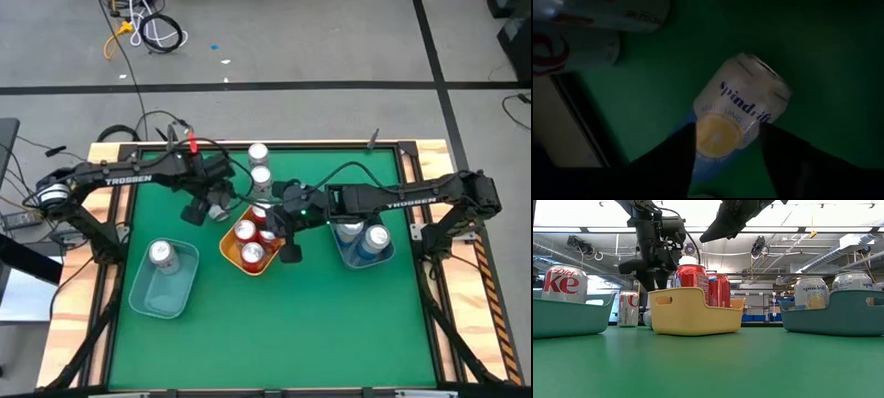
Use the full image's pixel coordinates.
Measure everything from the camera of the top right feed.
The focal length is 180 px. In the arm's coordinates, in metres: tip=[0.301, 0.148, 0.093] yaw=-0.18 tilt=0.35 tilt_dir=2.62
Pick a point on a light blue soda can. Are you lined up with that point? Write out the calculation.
Light blue soda can: pixel (744, 98)
Spot straight below the gripper: (736, 116)
Gap right in the image: about 0.006 m
Gap up in the image: about 0.014 m
Image right, in the arm's axes = (cos(yaw), sin(yaw)) = (cos(-0.18), sin(-0.18)) = (0.984, -0.179)
Image up, in the arm's axes = (-sin(yaw), cos(yaw)) = (0.179, 0.984)
Move = gap right * image right + gap up * image up = 0.006 * (0.984, -0.179) + 0.014 * (0.179, 0.984) = (0.008, 0.013) m
New position = tip + move = (0.301, 0.148) + (0.008, 0.013) = (0.309, 0.161) m
Distance to move = sqrt(0.008^2 + 0.013^2) = 0.015 m
Lined up (within 0.02 m)? 0.015 < 0.02, so yes
